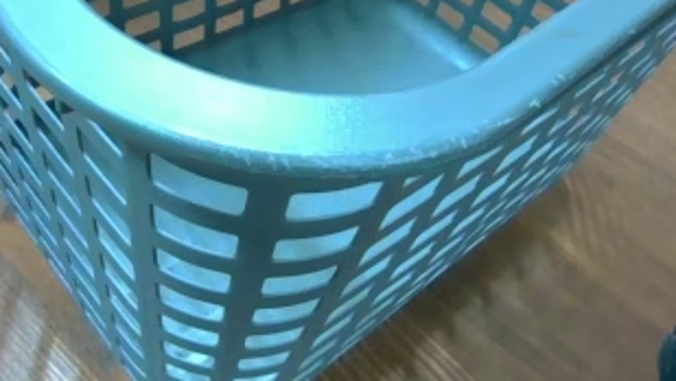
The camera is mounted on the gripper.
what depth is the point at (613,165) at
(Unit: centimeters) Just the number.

57.3

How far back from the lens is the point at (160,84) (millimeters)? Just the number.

125

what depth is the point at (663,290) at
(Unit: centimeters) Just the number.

49.9

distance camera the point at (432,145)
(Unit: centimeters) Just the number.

12.9

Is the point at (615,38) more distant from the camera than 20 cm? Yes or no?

no

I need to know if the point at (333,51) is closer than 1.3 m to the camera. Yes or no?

yes

